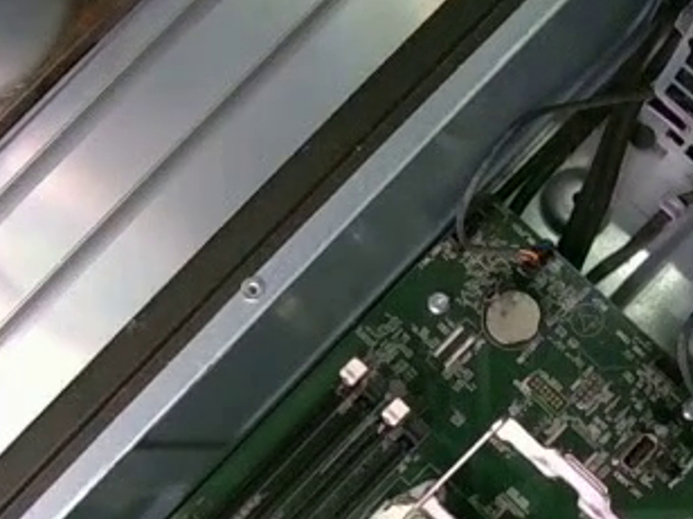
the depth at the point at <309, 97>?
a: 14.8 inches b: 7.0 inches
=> a
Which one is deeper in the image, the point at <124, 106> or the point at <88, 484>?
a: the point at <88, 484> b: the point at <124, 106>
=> b
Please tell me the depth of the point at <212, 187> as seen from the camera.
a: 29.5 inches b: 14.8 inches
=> b
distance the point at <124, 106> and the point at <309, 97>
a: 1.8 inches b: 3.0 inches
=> b
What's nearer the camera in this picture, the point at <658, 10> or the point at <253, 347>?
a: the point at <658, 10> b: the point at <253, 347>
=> b
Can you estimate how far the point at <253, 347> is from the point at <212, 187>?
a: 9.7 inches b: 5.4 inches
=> b
